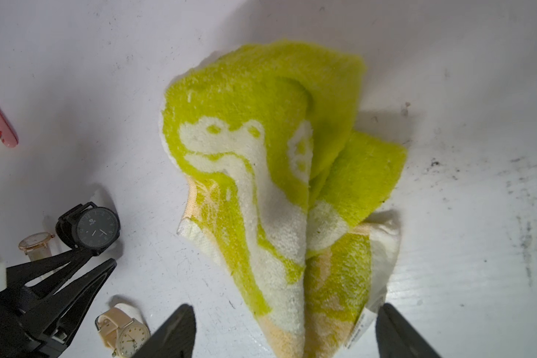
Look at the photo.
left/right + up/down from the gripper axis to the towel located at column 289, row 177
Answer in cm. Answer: 0.1 to the right, then 3.8 up
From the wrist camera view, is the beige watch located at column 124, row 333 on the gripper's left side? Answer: yep
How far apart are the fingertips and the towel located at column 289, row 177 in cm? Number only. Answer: 5.2
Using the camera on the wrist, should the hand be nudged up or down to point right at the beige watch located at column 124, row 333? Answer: down
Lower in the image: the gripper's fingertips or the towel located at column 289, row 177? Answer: the gripper's fingertips
